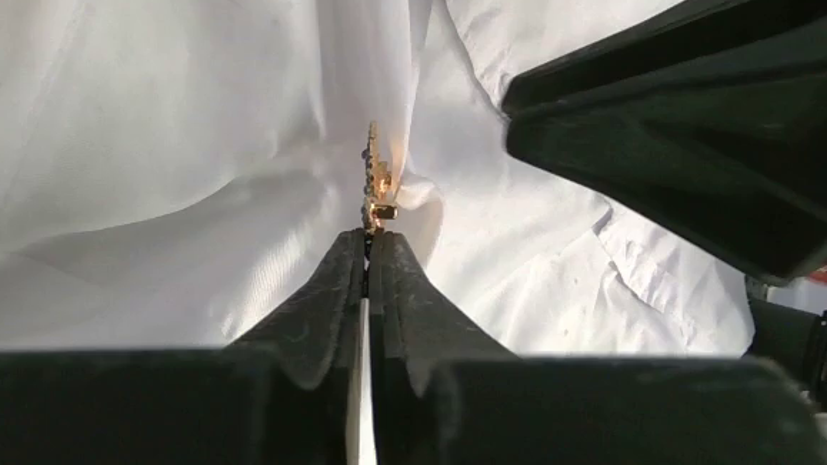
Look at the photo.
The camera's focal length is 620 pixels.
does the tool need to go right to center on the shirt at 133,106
nope
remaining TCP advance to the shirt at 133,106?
approx. 2.5cm
